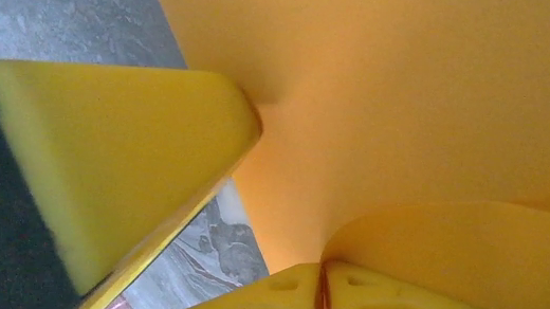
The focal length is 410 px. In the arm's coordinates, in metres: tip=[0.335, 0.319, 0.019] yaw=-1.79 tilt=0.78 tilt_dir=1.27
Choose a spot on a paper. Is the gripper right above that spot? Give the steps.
Paper: pixel (490, 251)
Where the gripper would land: (331, 277)
Gap right in the picture ≈ 0.034 m
Gap up in the picture ≈ 0.026 m
Picture right, in the arm's axes = (cos(yaw), sin(yaw)) = (cos(-1.79), sin(-1.79)) = (-0.217, -0.976)
Picture up, in the arm's axes = (-sin(yaw), cos(yaw)) = (0.976, -0.217)
Move = gap right × picture right + gap up × picture up = 0.034 × (-0.217, -0.976) + 0.026 × (0.976, -0.217) = (0.018, -0.039) m
New position = tip + move = (0.335, 0.319) + (0.018, -0.039) = (0.353, 0.280) m
Length of the move = √(0.018² + (-0.039)²) = 0.043 m
Lined up (within 0.02 m)? 0.043 ≥ 0.02, so no
